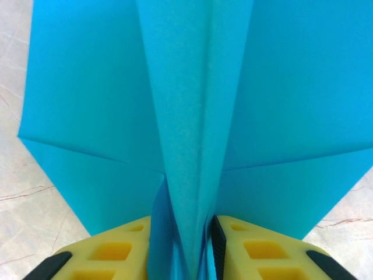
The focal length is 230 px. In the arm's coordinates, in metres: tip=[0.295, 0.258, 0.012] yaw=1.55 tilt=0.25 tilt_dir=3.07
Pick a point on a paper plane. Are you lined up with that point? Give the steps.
Paper plane: at (198, 105)
Where the gripper would land: (187, 227)
Gap right in the picture ~ 0.004 m
Gap up in the picture ~ 0.049 m
Picture right, in the arm's axes = (cos(yaw), sin(yaw)) = (cos(1.55), sin(1.55)) = (0.021, 1.000)
Picture up, in the arm's axes = (-sin(yaw), cos(yaw)) = (-1.000, 0.021)
Move = gap right * picture right + gap up * picture up = 0.004 * (0.021, 1.000) + 0.049 * (-1.000, 0.021) = (-0.049, 0.005) m
Goal = tip + move = (0.295, 0.258) + (-0.049, 0.005) = (0.246, 0.263) m
Distance to move = sqrt((-0.049)**2 + 0.005**2) = 0.049 m
Lined up (within 0.02 m)? 0.049 >= 0.02, so no
